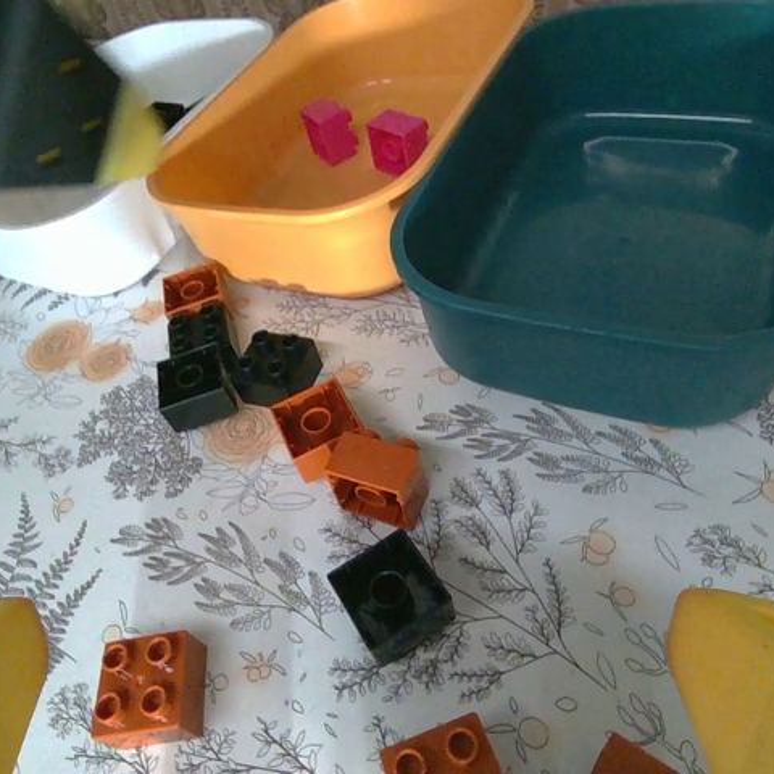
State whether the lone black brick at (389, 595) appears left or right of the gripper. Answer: Easy: right.
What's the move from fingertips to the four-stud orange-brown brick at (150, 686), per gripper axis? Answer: That's 6.8 cm left, 10.9 cm down and 7.9 cm forward.
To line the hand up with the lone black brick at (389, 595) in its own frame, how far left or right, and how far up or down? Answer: The alignment correction needed for the lone black brick at (389, 595) in the tool frame is 1.3 cm right and 8.2 cm down.
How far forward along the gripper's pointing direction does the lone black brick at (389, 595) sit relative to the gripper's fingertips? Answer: About 9.3 cm.
